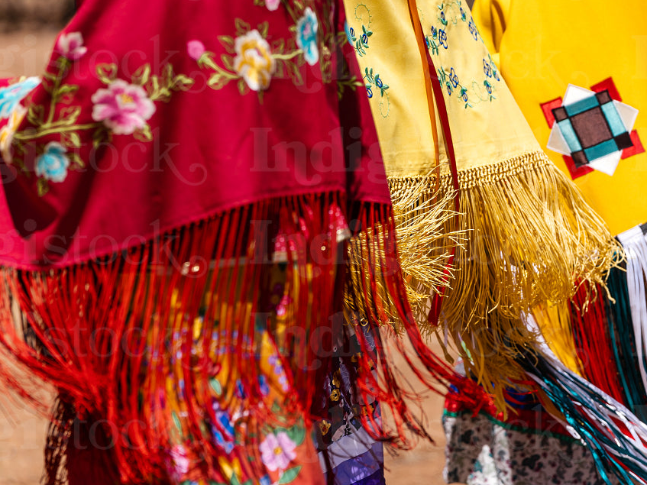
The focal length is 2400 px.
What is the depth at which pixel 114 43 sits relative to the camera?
8.98ft

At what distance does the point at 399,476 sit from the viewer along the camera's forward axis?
655 cm

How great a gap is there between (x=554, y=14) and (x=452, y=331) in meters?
0.73

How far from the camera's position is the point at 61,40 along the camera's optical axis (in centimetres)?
274

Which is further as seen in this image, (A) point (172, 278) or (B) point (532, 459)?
(B) point (532, 459)

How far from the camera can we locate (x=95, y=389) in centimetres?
280

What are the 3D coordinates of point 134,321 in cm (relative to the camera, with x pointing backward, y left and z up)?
(-277, 22, -9)

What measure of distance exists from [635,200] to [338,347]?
3.41 ft

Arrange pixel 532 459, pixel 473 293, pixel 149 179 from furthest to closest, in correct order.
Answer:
1. pixel 532 459
2. pixel 473 293
3. pixel 149 179

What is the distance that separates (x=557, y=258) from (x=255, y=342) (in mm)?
767

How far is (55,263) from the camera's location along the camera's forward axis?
9.10ft

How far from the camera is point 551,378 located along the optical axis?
12.7 feet

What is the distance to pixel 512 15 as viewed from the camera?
4.13 m

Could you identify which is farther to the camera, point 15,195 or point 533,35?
point 533,35

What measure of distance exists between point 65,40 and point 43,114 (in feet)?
0.31

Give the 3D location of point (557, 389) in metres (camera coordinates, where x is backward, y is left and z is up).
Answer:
(-3.87, -0.38, -0.24)

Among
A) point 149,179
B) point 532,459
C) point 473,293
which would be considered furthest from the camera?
point 532,459

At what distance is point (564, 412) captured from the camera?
3.89 metres

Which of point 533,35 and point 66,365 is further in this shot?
point 533,35

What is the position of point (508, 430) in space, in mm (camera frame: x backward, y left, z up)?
(-4650, -358, -364)

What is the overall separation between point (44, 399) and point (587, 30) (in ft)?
12.3

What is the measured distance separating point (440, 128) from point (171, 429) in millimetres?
760

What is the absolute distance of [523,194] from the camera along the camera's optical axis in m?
3.48
